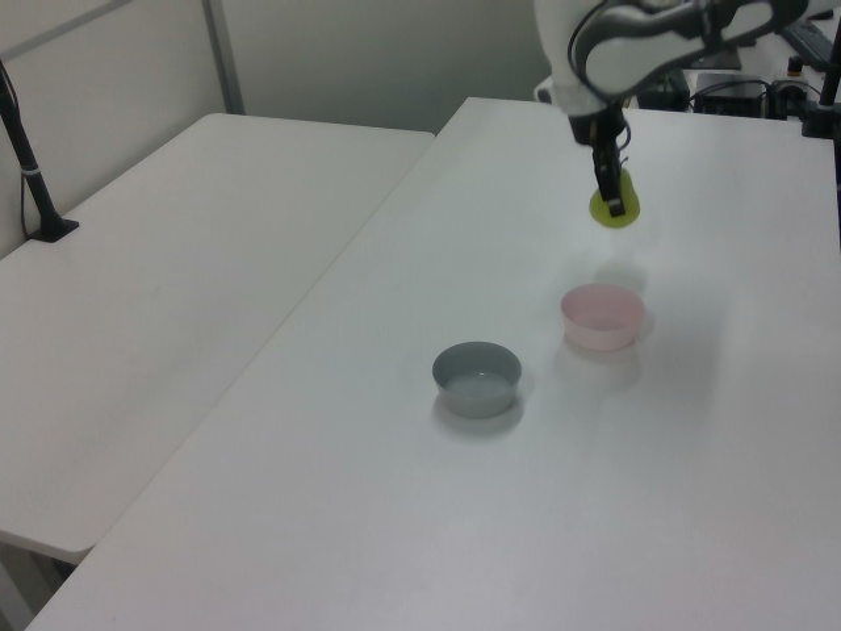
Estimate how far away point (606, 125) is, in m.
1.12
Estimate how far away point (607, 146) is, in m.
1.14
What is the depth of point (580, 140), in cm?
114.5
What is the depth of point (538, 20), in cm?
104.7
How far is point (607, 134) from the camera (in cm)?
112.4
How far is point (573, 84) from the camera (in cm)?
107.6
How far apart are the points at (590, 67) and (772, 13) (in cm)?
20.1
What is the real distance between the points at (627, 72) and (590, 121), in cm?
17.6
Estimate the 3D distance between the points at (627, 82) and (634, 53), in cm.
3.6
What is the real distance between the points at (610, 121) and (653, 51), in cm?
19.8
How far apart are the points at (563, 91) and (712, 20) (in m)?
0.25
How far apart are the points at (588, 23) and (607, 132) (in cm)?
16.0
